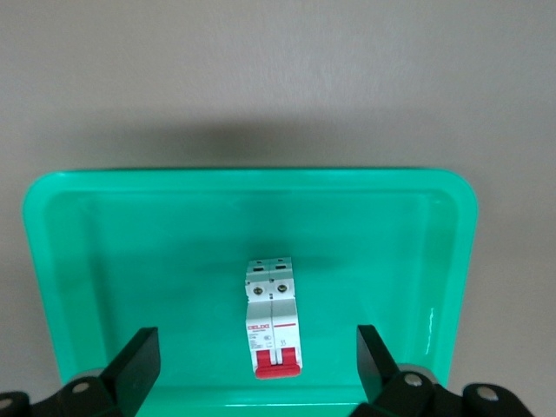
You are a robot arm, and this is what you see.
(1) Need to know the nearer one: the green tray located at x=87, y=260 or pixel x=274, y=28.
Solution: Pixel x=274, y=28
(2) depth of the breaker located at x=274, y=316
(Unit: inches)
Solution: Around 9.2 inches
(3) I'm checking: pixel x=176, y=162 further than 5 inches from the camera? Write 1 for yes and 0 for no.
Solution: 1
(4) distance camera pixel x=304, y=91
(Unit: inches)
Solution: Around 9.7 inches
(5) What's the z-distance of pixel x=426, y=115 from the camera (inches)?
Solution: Around 10.0 inches
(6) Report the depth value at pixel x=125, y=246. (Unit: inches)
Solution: Around 11.1 inches
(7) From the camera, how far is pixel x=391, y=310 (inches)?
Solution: Around 12.0 inches
